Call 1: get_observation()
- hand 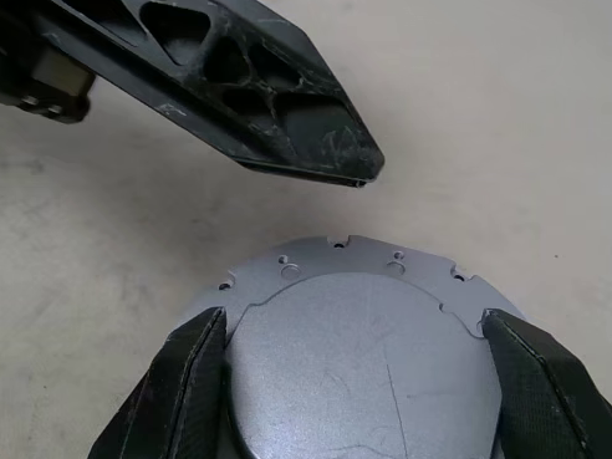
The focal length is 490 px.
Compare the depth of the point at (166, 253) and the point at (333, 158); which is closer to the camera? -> The point at (333, 158)
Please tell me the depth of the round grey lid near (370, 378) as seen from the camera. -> Around 0.092 m
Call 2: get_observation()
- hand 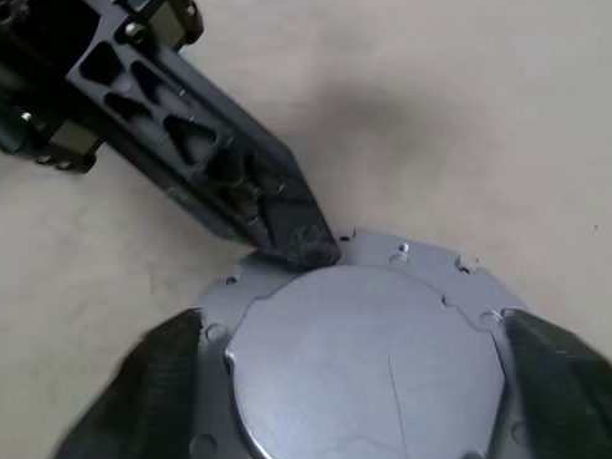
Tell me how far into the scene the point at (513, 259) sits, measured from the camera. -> Around 0.145 m
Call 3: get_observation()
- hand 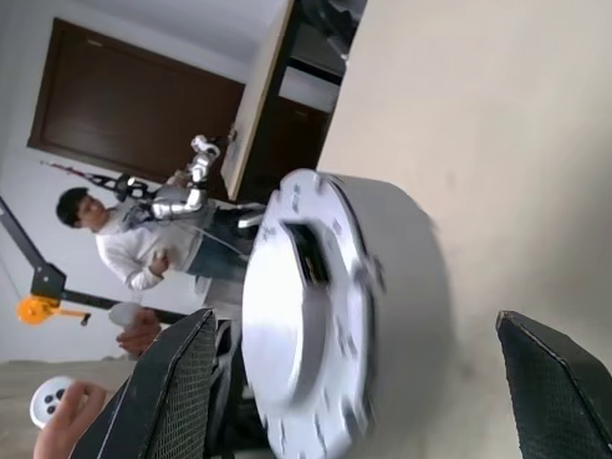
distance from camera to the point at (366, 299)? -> Around 0.100 m
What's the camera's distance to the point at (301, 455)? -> Around 0.118 m
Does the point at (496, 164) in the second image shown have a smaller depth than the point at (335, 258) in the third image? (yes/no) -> No
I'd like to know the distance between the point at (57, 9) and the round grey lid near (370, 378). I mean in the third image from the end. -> Around 0.089 m
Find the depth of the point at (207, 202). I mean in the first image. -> Around 0.158 m
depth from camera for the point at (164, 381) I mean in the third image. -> Around 0.075 m
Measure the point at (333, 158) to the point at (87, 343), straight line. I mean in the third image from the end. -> Around 0.081 m
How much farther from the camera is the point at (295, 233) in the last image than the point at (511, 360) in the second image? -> 0.039 m
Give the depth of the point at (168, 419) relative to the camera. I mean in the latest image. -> Around 0.072 m
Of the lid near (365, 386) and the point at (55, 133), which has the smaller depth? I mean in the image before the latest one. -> The lid near (365, 386)
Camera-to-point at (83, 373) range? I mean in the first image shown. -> Around 0.121 m
